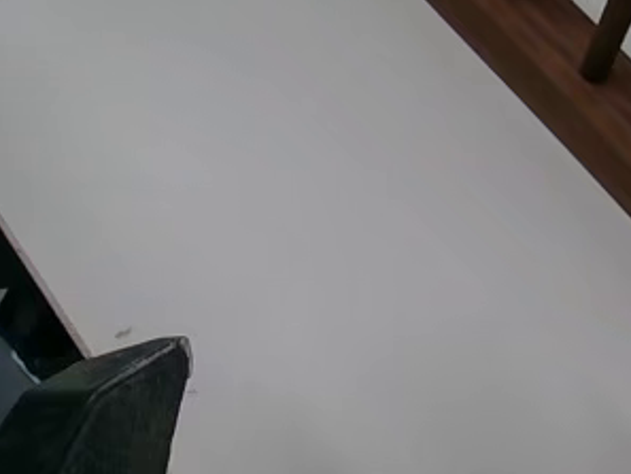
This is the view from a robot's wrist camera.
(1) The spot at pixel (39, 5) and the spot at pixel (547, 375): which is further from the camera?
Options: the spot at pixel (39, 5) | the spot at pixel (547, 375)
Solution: the spot at pixel (39, 5)
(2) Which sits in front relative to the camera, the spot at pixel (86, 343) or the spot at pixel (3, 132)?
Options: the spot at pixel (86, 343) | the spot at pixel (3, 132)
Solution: the spot at pixel (86, 343)
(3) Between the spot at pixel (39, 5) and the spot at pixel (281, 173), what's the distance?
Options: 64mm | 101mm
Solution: 101mm
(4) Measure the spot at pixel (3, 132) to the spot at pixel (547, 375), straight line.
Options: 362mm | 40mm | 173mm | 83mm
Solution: 173mm
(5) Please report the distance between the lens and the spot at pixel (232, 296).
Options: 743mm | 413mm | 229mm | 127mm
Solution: 229mm
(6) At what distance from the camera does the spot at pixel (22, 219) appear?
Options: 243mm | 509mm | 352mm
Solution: 243mm
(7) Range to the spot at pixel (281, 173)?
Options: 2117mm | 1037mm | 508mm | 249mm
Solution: 249mm
